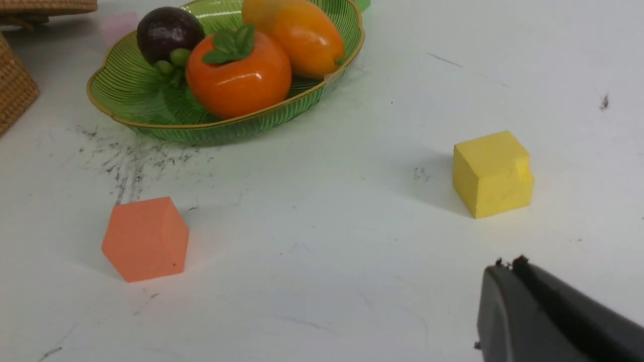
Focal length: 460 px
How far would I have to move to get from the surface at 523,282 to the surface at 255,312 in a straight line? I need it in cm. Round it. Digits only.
18
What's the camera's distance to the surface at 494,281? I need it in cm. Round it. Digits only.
10
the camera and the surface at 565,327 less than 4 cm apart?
No
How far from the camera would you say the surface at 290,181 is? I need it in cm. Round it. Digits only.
33
